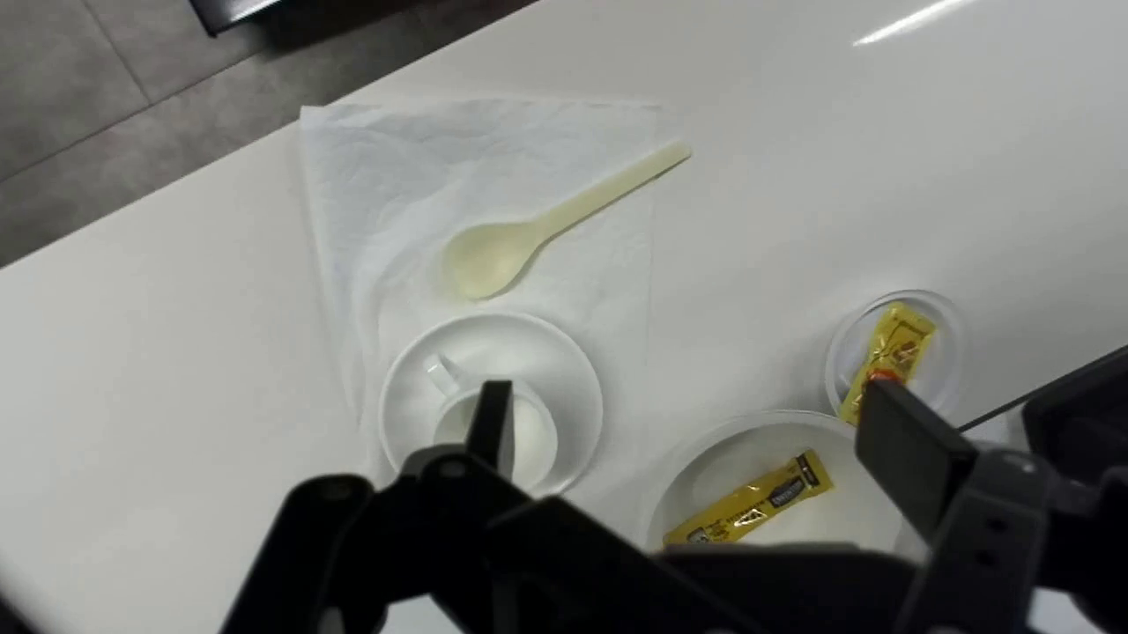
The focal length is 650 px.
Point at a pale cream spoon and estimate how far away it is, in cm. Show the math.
Position in the image: (538, 231)
Edges: (442, 281), (686, 159)
Size in the image = sqrt((686 - 442)^2 + (281 - 159)^2) = 273 px
Actual size: about 14.6 cm
Distance = focal length * actual size / size in the image = 650 * 14.6 / 273 = 34.8 cm
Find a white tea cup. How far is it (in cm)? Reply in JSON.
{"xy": [534, 445], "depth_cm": 36.6}
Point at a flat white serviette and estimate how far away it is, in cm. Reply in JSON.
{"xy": [397, 168], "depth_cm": 32.7}
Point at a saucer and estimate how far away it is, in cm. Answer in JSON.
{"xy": [573, 370], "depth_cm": 36.8}
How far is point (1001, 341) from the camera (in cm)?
40.7
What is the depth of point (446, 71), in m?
0.32
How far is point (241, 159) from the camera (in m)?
0.32
